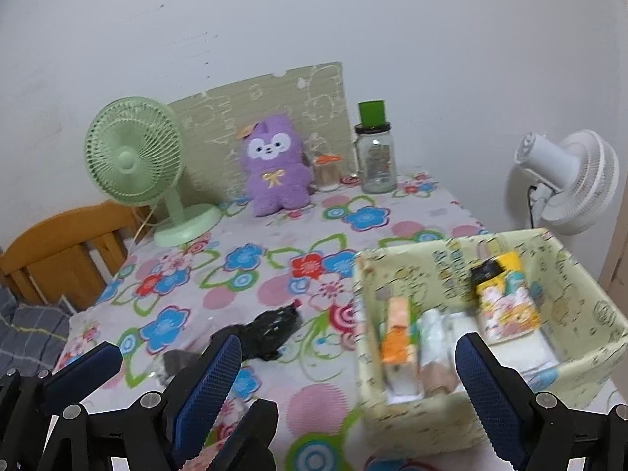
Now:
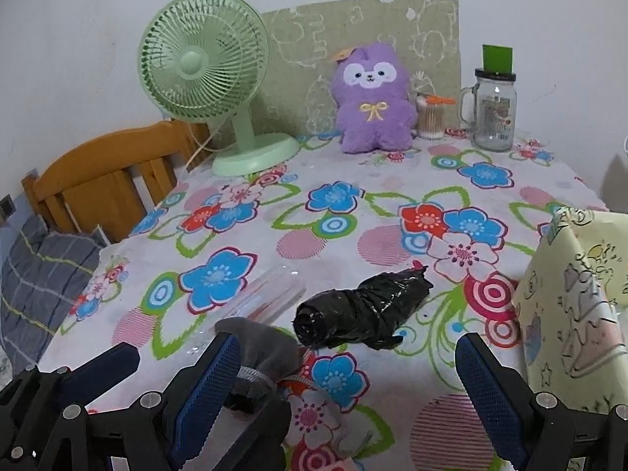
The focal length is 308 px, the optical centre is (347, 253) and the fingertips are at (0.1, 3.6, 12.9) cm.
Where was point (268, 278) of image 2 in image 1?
[197, 324]
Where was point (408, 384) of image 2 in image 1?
[285, 380]
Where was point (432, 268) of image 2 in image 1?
[306, 303]
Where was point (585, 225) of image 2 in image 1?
[381, 259]
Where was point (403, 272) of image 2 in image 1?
[280, 308]
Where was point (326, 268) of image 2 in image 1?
[234, 313]
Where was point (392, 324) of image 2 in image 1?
[274, 344]
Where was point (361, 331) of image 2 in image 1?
[249, 350]
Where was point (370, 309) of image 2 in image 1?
[254, 335]
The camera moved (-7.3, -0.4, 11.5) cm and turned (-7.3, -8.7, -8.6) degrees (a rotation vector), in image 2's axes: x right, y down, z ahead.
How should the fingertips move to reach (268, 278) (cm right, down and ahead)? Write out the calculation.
Same point in image 1: (197, 324)
Lens distortion: too large to triangulate
Estimated depth ≈ 24.6 cm
Right of the camera ≈ -6.5 cm
Down from the camera ≈ 2.0 cm
From the fingertips = (right, down, depth) - fingertips = (-6.5, 2.0, 24.6) - (0.1, 3.6, 12.9) = (-6.6, -1.6, 11.7) cm
Between the fingers? no
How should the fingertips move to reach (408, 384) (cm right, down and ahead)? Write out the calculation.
Same point in image 1: (285, 380)
Lens distortion: too large to triangulate
Estimated depth ≈ 18.6 cm
Right of the camera ≈ 4.0 cm
Down from the camera ≈ 8.5 cm
From the fingertips = (right, down, depth) - fingertips = (4.0, 8.5, 18.6) - (0.1, 3.6, 12.9) = (3.9, 4.9, 5.7) cm
Between the fingers? no
